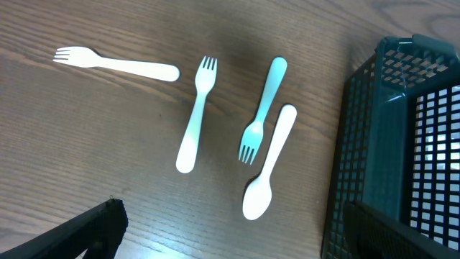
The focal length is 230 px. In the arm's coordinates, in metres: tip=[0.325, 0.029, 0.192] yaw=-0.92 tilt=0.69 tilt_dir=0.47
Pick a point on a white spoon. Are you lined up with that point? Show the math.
White spoon: pixel (257, 194)
Spot straight below the gripper: (206, 191)
Offset right in the picture ≈ 0.063 m
Offset up in the picture ≈ -0.003 m
Picture right, in the arm's axes = (cos(yaw), sin(yaw)) = (cos(-0.92), sin(-0.92)) = (0.606, -0.796)
Picture up, in the arm's axes = (-sin(yaw), cos(yaw)) = (0.796, 0.606)
Move = offset right × picture right + offset up × picture up = 0.063 × (0.606, -0.796) + (-0.003) × (0.796, 0.606) = (0.036, -0.052) m
New position = tip + move = (0.325, 0.029) + (0.036, -0.052) = (0.361, -0.023) m
Length of the move = √(0.036² + (-0.052)²) = 0.063 m
Lined up (within 0.02 m)? 0.063 ≥ 0.02, so no
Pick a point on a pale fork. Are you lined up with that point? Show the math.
Pale fork: pixel (205, 78)
Spot straight below the gripper: (206, 191)
Offset right in the picture ≈ -0.008 m
Offset up in the picture ≈ 0.145 m
Picture right, in the arm's axes = (cos(yaw), sin(yaw)) = (cos(-0.92), sin(-0.92)) = (0.606, -0.796)
Picture up, in the arm's axes = (-sin(yaw), cos(yaw)) = (0.796, 0.606)
Move = offset right × picture right + offset up × picture up = -0.008 × (0.606, -0.796) + 0.145 × (0.796, 0.606) = (0.111, 0.094) m
New position = tip + move = (0.325, 0.029) + (0.111, 0.094) = (0.436, 0.123) m
Length of the move = √(0.111² + 0.094²) = 0.145 m
Lined up (within 0.02 m)? 0.145 ≥ 0.02, so no
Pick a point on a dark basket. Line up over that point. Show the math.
Dark basket: pixel (397, 157)
Spot straight below the gripper: (206, 191)
Offset right in the picture ≈ 0.268 m
Offset up in the picture ≈ 0.048 m
Picture right, in the arm's axes = (cos(yaw), sin(yaw)) = (cos(-0.92), sin(-0.92)) = (0.606, -0.796)
Picture up, in the arm's axes = (-sin(yaw), cos(yaw)) = (0.796, 0.606)
Move = offset right × picture right + offset up × picture up = 0.268 × (0.606, -0.796) + 0.048 × (0.796, 0.606) = (0.201, -0.184) m
New position = tip + move = (0.325, 0.029) + (0.201, -0.184) = (0.526, -0.155) m
Length of the move = √(0.201² + (-0.184)²) = 0.273 m
Lined up before the move (within 0.02 m)? 0.273 ≥ 0.02, so no
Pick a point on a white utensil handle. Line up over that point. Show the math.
White utensil handle: pixel (288, 114)
Spot straight below the gripper: (206, 191)
Offset right in the picture ≈ 0.107 m
Offset up in the picture ≈ 0.103 m
Picture right, in the arm's axes = (cos(yaw), sin(yaw)) = (cos(-0.92), sin(-0.92)) = (0.606, -0.796)
Picture up, in the arm's axes = (-sin(yaw), cos(yaw)) = (0.796, 0.606)
Move = offset right × picture right + offset up × picture up = 0.107 × (0.606, -0.796) + 0.103 × (0.796, 0.606) = (0.147, -0.023) m
New position = tip + move = (0.325, 0.029) + (0.147, -0.023) = (0.472, 0.006) m
Length of the move = √(0.147² + (-0.023)²) = 0.149 m
Lined up before the move (within 0.02 m)? 0.149 ≥ 0.02, so no
